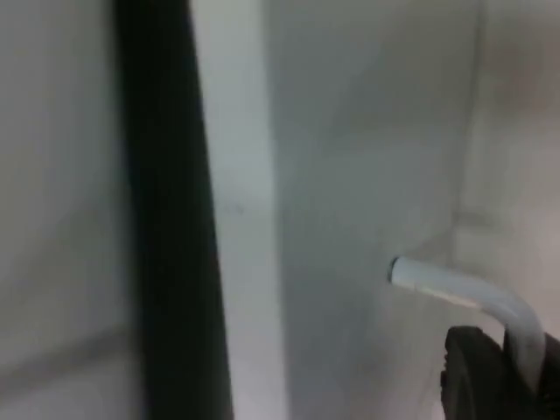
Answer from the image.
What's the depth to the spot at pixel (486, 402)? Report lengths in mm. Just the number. 87
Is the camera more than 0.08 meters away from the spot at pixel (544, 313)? Yes
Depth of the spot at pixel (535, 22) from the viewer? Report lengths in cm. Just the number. 12.4
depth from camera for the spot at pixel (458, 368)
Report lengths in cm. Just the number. 10.8
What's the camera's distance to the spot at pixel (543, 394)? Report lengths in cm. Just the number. 10.2
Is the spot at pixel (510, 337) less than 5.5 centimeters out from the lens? No
